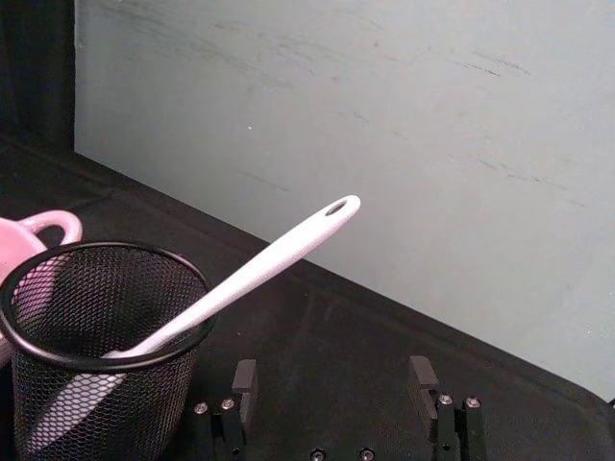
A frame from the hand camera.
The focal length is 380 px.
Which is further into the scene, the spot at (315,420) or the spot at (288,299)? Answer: spot at (288,299)
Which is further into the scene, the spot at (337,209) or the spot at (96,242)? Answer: spot at (96,242)
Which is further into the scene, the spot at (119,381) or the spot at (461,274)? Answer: spot at (461,274)
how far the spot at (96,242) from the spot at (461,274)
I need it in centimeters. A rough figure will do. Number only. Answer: 67
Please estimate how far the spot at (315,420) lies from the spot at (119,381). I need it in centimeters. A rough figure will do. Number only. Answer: 17
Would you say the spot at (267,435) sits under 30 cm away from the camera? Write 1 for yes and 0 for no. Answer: 1
